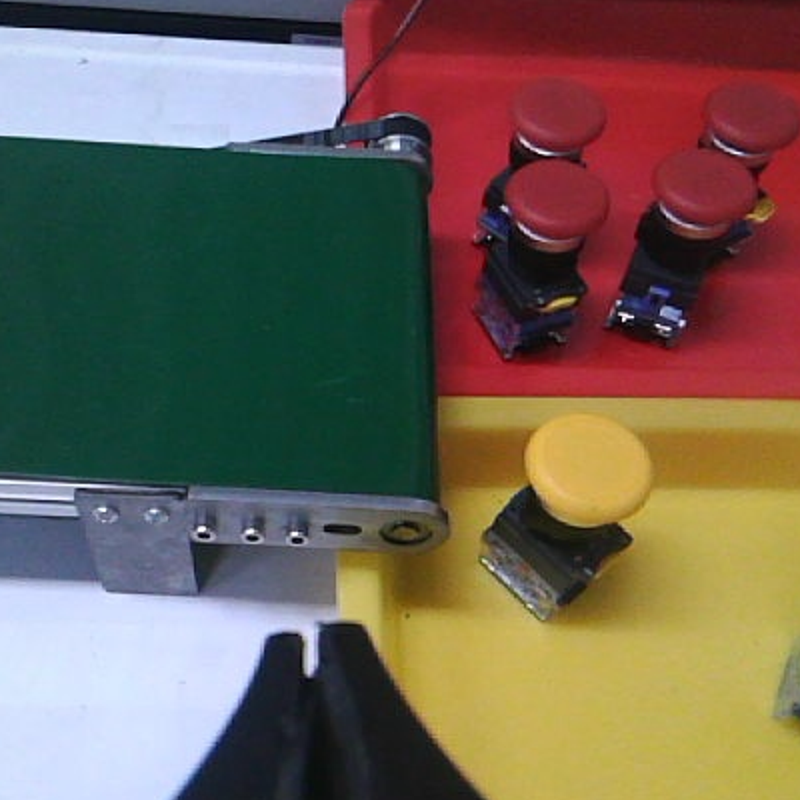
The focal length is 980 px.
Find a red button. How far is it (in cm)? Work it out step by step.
Pixel: (557, 199)
Edges: (507, 200), (607, 200)
Span in pixels = 607 - 507 = 100 px
Physical span ≈ 3.6 cm
Distance from the camera = focal length × physical span / span in pixels = 980 × 3.6 / 100 = 35.3 cm
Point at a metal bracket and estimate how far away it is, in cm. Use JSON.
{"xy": [139, 529], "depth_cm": 31.0}
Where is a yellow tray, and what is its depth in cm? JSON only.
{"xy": [615, 725], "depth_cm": 32.8}
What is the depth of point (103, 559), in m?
0.330
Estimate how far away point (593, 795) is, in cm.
31.5
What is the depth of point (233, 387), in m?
0.316
